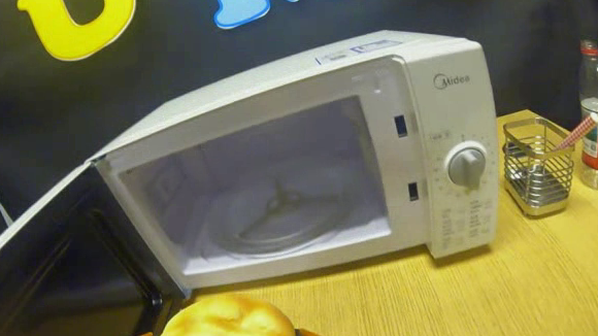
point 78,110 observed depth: 0.640 m
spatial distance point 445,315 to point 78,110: 0.799 m
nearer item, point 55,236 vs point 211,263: point 55,236
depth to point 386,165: 0.292 m
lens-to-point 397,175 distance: 0.298 m
